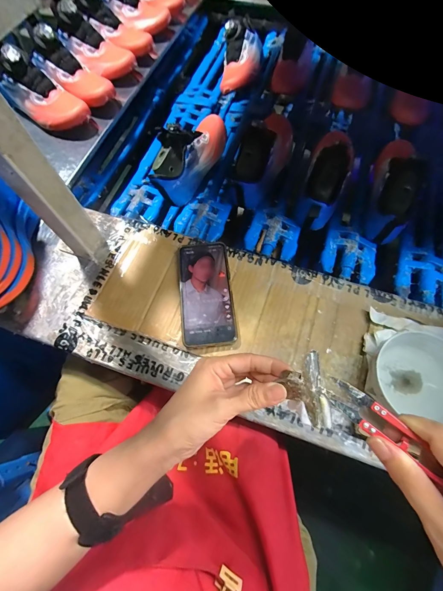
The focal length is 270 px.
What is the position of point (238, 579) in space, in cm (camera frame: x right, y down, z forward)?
(1.8, 29.2, 27.6)

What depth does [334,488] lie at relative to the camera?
94.1cm

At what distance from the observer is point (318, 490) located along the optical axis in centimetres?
96.7

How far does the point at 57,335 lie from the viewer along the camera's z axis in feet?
1.312

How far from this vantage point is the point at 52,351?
781mm

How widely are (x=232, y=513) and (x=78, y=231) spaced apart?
436 millimetres

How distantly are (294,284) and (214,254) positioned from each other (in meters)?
0.134

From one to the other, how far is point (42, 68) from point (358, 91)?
2.213ft

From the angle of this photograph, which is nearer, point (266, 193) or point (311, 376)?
point (311, 376)

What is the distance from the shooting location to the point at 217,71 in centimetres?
71.0

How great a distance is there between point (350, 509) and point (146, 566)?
907 millimetres

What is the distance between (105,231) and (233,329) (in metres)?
0.286

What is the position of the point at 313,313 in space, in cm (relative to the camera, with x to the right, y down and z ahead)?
(13.7, 2.6, 39.9)

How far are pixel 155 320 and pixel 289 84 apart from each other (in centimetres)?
64.4

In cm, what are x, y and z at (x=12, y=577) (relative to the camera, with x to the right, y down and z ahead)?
(-16.5, 22.1, 21.1)

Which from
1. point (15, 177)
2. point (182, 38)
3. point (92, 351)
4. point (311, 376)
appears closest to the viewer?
point (311, 376)

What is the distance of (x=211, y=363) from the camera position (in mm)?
251

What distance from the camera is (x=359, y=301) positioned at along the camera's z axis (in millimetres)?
403

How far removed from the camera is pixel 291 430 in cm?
34.6

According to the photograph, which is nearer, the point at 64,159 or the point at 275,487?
the point at 275,487

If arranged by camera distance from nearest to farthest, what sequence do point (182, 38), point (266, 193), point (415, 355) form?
point (415, 355) → point (266, 193) → point (182, 38)

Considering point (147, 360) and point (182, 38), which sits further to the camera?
point (182, 38)

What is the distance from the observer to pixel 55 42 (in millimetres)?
522
